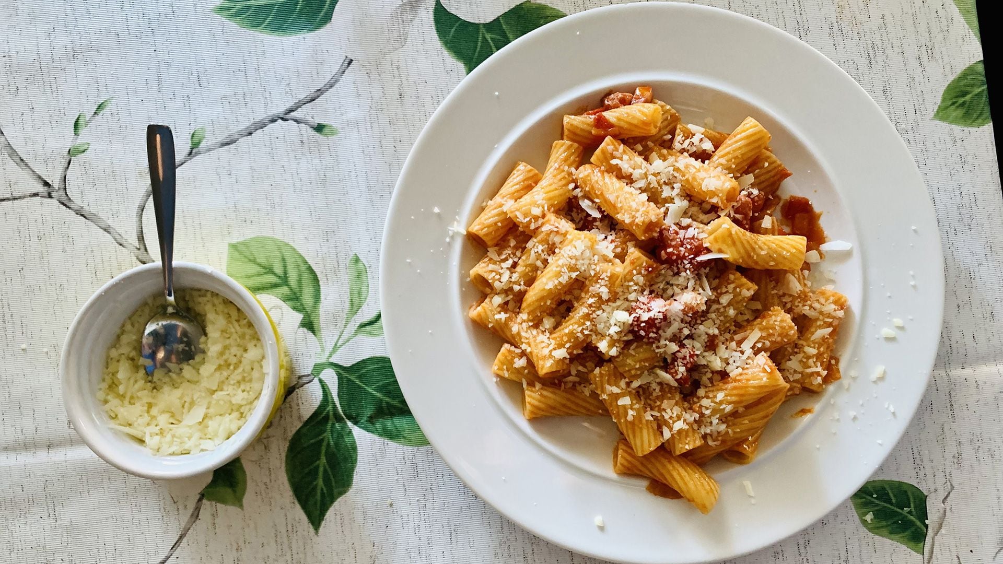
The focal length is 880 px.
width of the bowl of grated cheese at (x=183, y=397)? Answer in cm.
roughly 9.8 cm
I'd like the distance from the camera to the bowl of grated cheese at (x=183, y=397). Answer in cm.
roughly 40.1 cm
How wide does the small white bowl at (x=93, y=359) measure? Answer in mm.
roughly 95 mm
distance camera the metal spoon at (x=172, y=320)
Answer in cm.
roughly 39.8 cm
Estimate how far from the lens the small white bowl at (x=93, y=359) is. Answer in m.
roughly 0.397 m
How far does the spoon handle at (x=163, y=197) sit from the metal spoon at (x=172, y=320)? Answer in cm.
roughly 5.6 cm
